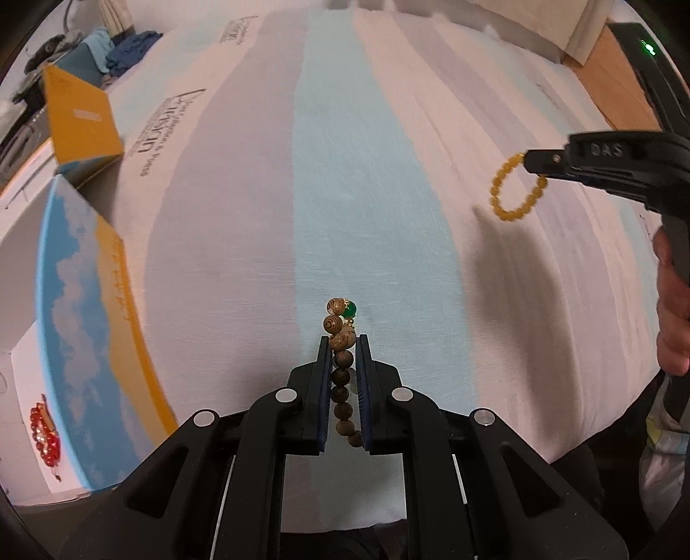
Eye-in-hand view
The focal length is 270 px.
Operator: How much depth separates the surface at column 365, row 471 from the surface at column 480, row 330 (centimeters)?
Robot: 4.5 cm
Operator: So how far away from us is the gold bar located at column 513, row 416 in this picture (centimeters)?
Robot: Not visible
